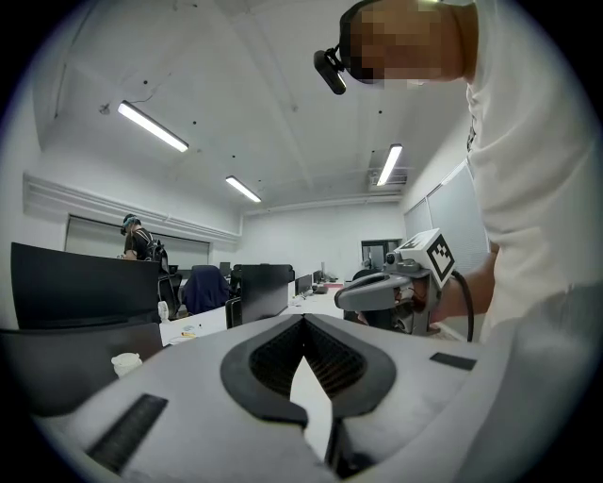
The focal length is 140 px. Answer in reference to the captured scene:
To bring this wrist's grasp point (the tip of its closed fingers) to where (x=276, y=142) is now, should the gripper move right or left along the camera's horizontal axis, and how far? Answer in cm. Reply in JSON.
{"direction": "left", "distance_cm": 53.9}

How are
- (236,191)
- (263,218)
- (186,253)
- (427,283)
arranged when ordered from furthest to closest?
(263,218)
(236,191)
(186,253)
(427,283)

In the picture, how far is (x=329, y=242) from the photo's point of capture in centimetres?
396.5

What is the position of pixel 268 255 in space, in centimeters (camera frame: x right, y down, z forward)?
(-109.4, 41.5, 434.5)

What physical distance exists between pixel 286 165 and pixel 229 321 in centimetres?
341.6

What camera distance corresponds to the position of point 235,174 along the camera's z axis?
334.0 cm

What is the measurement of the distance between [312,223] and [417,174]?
2.959m

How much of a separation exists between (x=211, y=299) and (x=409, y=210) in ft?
13.739

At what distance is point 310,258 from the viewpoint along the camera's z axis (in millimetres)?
4011

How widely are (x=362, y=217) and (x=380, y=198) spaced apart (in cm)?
72.2

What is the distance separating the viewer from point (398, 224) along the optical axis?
3.570 m

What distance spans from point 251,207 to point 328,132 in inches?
136.33

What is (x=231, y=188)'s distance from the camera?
3868mm

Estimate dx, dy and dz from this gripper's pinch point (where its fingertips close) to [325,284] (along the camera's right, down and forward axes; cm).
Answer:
(48.1, 87.7, 290.4)

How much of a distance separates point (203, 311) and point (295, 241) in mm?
3219

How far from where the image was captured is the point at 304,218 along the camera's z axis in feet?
13.992

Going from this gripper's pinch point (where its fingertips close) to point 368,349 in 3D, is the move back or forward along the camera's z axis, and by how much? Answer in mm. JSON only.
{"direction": "back", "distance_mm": 53}

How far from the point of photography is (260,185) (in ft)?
13.064

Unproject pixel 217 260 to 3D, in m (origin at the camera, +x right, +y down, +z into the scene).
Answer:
(-2.670, 0.589, 4.009)

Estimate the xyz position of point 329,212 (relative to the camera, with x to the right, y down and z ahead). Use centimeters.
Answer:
(77.3, -86.4, 411.2)

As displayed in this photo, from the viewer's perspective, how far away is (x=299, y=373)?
48.8 cm

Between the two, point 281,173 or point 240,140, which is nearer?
point 240,140

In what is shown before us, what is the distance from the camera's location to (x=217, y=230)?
3.454 meters

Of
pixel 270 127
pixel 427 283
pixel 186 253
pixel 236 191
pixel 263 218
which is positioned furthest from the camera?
pixel 263 218

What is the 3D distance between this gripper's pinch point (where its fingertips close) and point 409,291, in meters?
0.145

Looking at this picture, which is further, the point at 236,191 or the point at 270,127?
the point at 236,191
